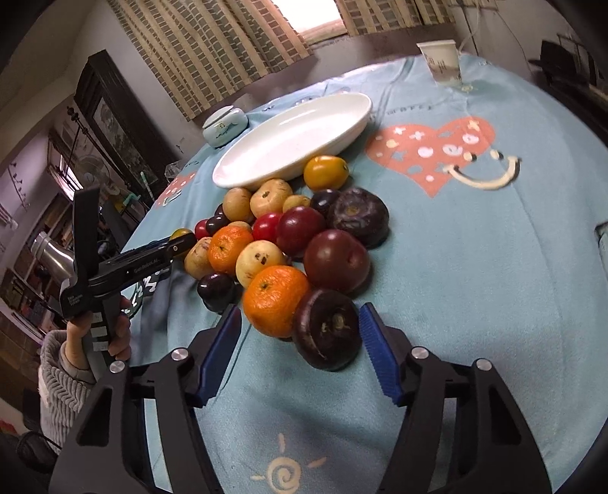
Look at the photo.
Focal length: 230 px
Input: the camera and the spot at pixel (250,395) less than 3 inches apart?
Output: no
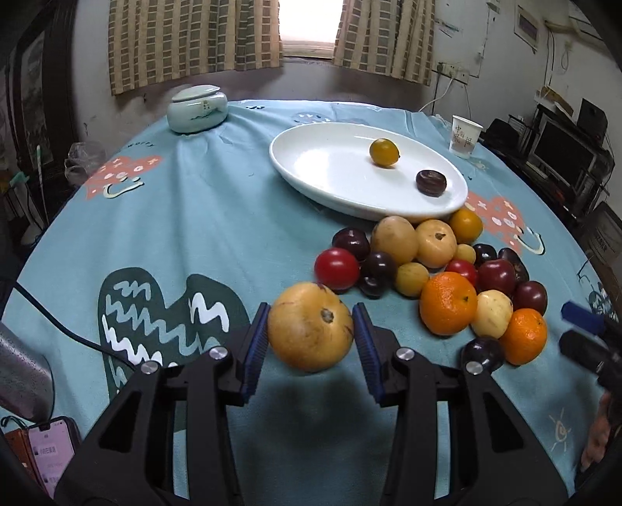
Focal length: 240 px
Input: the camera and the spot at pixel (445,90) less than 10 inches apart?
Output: no
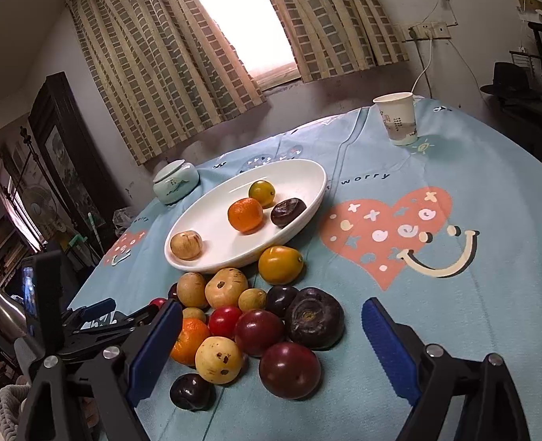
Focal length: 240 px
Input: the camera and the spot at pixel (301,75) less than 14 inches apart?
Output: no
